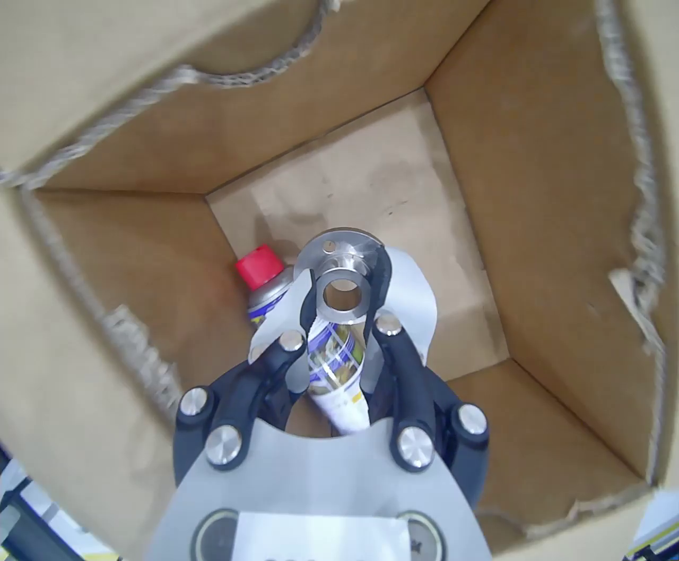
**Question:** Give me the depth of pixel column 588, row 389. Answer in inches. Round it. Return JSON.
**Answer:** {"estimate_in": 6}

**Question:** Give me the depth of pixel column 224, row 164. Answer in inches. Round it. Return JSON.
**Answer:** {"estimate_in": 7}

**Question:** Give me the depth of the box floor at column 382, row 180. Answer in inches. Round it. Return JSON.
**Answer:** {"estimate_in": 9}

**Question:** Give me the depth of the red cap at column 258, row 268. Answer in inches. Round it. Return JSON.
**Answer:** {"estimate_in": 8}

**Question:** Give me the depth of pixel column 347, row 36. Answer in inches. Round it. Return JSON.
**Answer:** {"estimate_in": 4}

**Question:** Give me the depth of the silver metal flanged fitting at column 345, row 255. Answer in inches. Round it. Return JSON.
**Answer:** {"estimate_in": 5}

